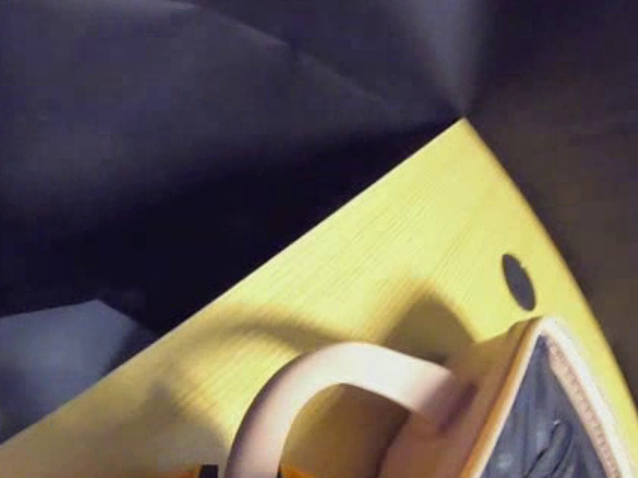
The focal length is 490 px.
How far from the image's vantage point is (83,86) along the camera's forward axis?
0.333 m

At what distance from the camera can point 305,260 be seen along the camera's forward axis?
23.6 cm

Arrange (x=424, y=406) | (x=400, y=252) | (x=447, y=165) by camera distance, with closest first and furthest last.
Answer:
(x=424, y=406), (x=400, y=252), (x=447, y=165)

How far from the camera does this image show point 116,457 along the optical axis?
134mm

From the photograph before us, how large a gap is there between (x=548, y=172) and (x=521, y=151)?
0.036 m

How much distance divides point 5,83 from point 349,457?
361 millimetres

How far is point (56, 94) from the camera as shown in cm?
32.4

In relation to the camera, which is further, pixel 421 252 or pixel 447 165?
pixel 447 165

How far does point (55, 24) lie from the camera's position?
277 mm

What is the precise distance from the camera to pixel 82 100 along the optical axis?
34.2 cm

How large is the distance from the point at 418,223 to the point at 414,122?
202mm

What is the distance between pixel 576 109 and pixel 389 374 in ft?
1.136

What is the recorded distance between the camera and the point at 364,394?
20.4 cm

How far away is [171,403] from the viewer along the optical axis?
0.512ft

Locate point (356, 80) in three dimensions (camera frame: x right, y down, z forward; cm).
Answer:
(3.9, -16.6, 42.6)

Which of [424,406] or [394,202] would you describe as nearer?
[424,406]

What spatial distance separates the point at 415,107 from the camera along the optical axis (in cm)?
46.0

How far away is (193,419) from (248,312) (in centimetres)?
5.7

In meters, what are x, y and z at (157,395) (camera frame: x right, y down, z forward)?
(-0.055, 0.063, 0.154)

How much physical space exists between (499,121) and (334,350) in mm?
382

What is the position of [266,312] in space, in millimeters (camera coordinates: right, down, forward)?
(-22, 36, 203)

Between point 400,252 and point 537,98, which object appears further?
point 537,98

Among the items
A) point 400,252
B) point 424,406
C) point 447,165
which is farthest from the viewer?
point 447,165
